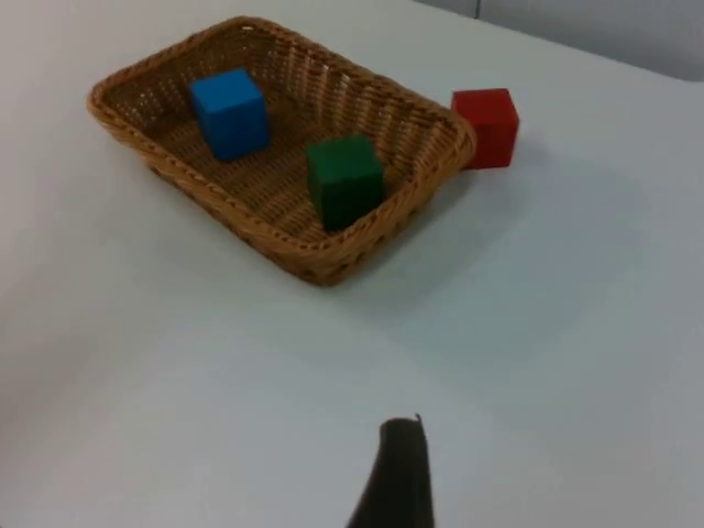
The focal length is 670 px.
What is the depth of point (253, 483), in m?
0.406
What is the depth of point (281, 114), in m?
0.631
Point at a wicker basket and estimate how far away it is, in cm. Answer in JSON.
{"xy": [321, 98], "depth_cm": 61.2}
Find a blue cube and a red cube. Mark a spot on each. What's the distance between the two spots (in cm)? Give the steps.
Blue cube: at (228, 101), depth ~ 55.7 cm
Red cube: at (487, 109), depth ~ 56.5 cm
Difference across the image ~ 21.6 cm
Depth difference = 56.5 - 55.7 = 0.8 cm
Distance = sqrt(difference across the image**2 + depth difference**2) = sqrt(21.6**2 + 0.8**2) = 21.6 cm
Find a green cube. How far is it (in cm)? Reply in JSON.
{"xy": [345, 171], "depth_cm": 49.5}
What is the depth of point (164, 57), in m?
0.601
